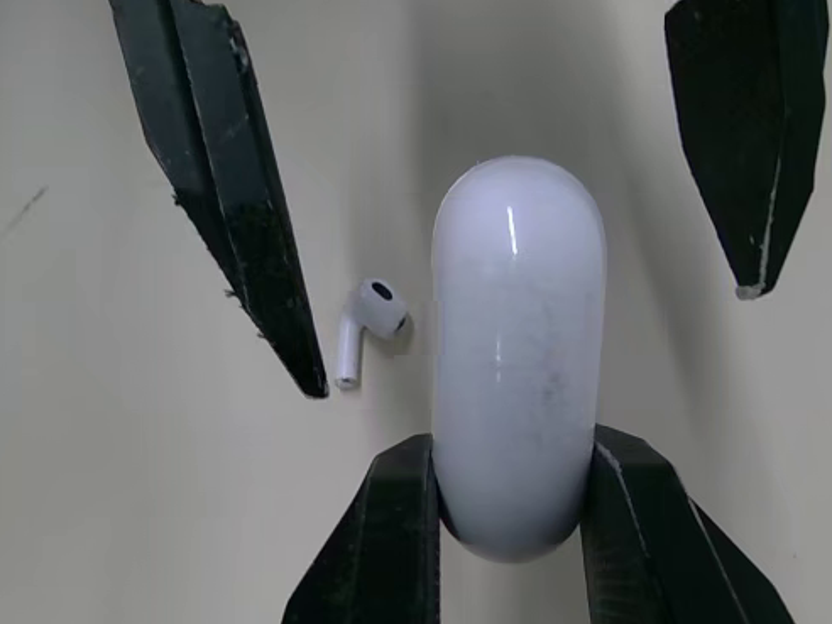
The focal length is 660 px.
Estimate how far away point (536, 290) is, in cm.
7.6
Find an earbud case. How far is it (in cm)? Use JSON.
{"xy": [514, 349], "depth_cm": 7.6}
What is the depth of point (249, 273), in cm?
8.6
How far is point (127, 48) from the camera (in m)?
0.083
